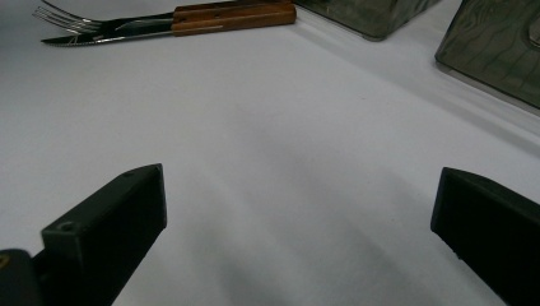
the fork near (69, 21) vs the surface at (189, 117) depth delta	78 millimeters
nearer to lens (the tabletop near (268, 147) / the surface at (219, 273))	The surface at (219, 273)
distance camera to the surface at (49, 33)	234 millimeters
distance from camera to the surface at (363, 102)	166 millimeters
